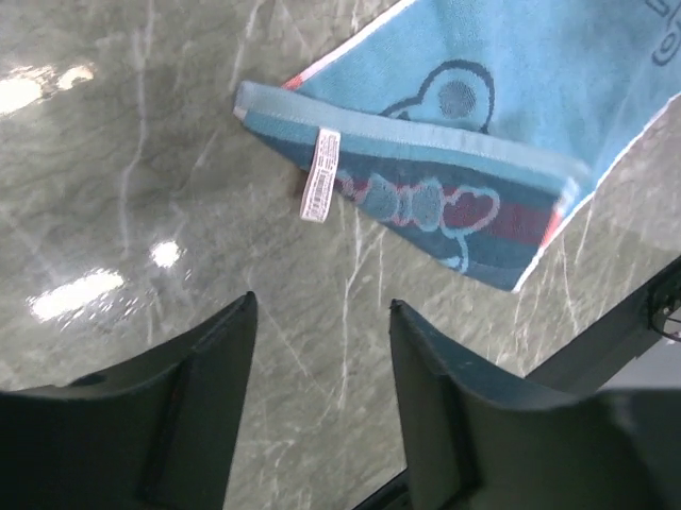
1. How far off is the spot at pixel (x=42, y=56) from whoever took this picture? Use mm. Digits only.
180
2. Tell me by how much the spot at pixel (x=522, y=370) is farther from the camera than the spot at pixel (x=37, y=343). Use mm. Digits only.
239
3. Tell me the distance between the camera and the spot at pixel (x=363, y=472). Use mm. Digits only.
372
